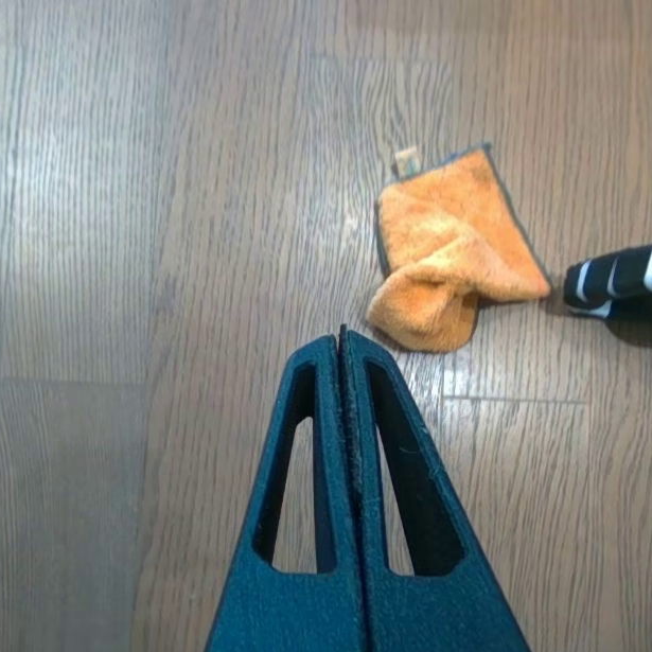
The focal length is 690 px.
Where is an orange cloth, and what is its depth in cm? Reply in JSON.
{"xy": [457, 250], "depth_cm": 51.4}
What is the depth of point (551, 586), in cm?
55.9
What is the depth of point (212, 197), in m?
0.585
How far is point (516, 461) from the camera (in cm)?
56.5
